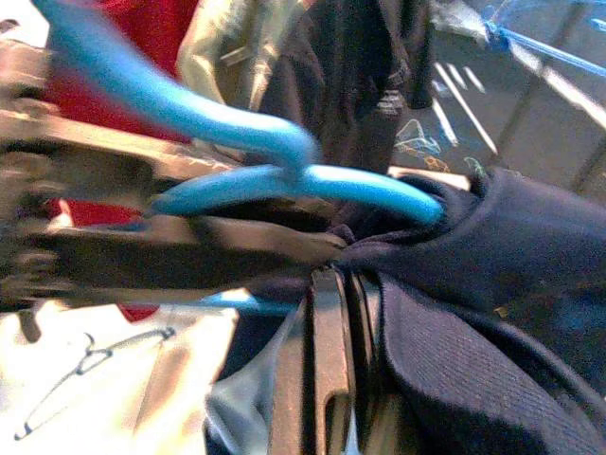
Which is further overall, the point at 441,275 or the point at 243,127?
the point at 441,275

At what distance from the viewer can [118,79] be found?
64 millimetres

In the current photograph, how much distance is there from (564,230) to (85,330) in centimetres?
104.3

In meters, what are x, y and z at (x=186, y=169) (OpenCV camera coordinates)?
(-0.028, -0.013, 0.091)

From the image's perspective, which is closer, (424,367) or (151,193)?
(424,367)

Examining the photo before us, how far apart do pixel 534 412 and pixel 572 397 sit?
0.063ft

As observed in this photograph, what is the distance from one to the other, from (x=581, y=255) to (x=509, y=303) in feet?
0.070

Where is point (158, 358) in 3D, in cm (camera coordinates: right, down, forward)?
(-33.6, 31.7, 89.2)

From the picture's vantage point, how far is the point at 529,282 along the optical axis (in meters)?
0.098

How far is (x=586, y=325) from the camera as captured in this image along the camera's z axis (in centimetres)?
9.9

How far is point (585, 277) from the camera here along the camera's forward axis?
9.9cm

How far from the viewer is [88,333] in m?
0.912

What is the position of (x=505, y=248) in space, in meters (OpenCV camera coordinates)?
(0.049, 0.006, 0.093)

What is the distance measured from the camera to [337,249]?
0.343 ft

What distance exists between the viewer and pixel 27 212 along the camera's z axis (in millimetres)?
83

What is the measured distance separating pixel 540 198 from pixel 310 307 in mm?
66

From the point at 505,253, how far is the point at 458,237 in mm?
15

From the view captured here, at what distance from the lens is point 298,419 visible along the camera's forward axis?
0.203ft

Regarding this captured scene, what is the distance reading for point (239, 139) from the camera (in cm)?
6.6
